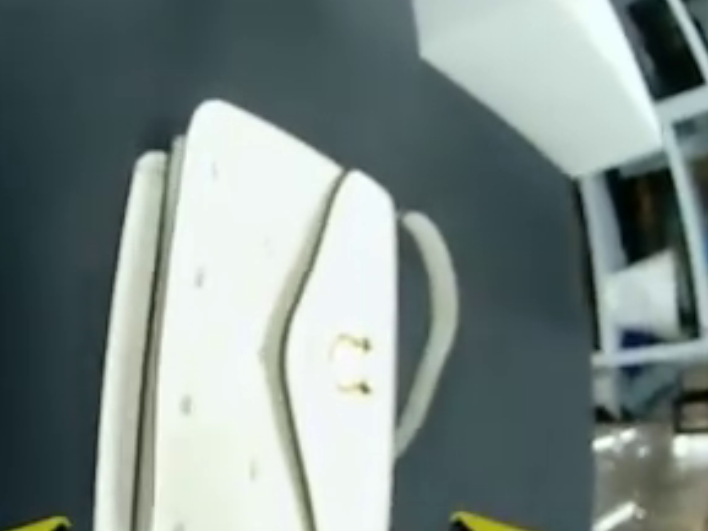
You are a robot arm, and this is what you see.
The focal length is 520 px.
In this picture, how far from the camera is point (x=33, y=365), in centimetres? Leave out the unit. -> 18.2
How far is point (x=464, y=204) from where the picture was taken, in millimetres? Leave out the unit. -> 439
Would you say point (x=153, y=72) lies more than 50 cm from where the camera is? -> no
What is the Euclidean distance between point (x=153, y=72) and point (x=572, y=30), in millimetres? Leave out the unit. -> 358
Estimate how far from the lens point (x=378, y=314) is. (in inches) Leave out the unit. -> 9.9
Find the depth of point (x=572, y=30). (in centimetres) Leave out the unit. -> 40.8
